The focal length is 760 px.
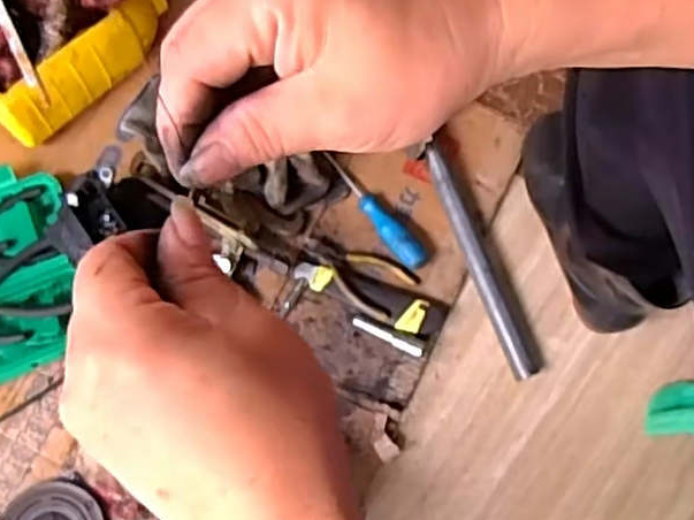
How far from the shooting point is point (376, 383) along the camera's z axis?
30.79 inches

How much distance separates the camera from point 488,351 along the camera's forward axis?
0.803 meters

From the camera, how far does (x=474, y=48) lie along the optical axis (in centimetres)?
26.0

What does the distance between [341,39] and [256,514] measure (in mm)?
148

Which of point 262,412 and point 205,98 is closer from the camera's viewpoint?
point 262,412

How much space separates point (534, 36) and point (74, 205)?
59.7cm

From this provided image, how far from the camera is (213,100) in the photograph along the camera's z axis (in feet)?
0.852

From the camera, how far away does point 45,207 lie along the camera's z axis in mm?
834

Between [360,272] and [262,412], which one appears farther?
[360,272]

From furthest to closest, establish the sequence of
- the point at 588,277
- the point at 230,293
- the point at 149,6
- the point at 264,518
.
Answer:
the point at 149,6, the point at 588,277, the point at 230,293, the point at 264,518

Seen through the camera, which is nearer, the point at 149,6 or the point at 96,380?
the point at 96,380

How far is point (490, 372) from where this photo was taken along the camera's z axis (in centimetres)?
79.6

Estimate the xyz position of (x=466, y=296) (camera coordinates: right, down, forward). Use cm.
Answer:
(12.7, 4.0, 81.7)

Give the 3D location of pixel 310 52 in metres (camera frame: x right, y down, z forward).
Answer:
(-0.012, -0.066, 0.250)

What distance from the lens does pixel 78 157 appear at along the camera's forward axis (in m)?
0.877

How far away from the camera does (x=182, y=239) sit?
0.860ft

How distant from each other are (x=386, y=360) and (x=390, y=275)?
9.2cm

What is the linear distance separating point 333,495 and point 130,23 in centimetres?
72.7

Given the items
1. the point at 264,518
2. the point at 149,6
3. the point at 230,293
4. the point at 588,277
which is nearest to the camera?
the point at 264,518

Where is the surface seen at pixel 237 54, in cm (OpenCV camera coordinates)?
(-3.5, -6.5, 25.0)

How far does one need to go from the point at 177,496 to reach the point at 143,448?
0.019 m

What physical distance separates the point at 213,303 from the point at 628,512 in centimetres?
64.5

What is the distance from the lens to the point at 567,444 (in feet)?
2.529
